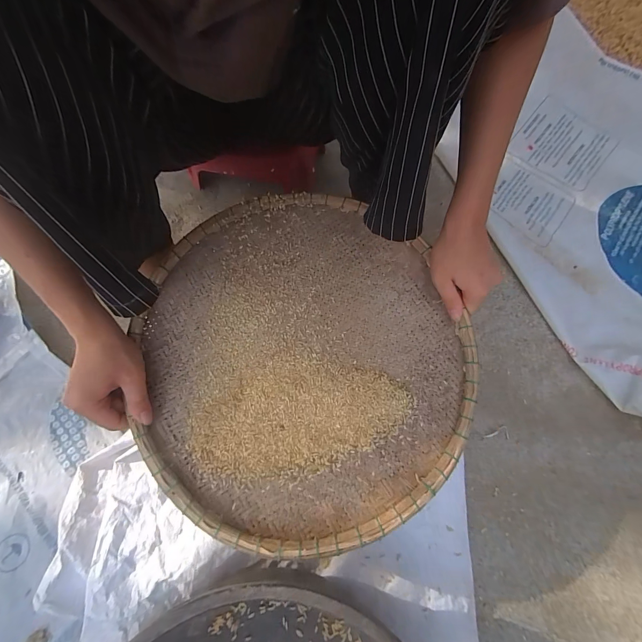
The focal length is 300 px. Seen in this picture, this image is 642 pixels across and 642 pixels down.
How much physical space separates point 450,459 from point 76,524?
0.474m

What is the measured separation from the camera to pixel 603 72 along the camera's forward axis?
0.695m

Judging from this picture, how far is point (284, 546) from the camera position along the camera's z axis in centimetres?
29.9

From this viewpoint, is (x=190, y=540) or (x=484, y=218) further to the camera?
(x=190, y=540)

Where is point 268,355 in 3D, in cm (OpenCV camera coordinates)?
(-6.3, 4.1, 36.3)

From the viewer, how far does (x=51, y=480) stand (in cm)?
43.7

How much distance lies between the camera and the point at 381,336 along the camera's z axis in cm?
37.5

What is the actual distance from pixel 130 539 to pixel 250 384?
26.9cm

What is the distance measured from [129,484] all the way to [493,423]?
0.543m

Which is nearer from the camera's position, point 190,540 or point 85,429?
point 190,540

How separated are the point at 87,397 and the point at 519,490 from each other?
0.569 m

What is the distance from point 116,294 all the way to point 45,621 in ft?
1.578

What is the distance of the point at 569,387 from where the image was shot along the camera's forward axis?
19.67 inches

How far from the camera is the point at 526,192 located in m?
0.610

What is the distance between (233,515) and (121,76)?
1.264 feet

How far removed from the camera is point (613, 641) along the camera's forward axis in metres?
0.399

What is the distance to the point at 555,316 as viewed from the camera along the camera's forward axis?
1.729ft

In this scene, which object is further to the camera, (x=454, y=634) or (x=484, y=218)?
(x=454, y=634)

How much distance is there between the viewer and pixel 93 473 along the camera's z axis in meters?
0.427

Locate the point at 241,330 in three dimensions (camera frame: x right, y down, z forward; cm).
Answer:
(-9.7, 1.2, 36.8)

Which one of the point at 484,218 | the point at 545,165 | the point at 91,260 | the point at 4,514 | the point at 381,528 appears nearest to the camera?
the point at 91,260

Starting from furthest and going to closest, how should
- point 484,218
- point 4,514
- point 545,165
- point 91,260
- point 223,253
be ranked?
point 545,165, point 4,514, point 223,253, point 484,218, point 91,260

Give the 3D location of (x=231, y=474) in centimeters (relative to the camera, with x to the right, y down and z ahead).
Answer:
(-9.7, 16.5, 32.8)
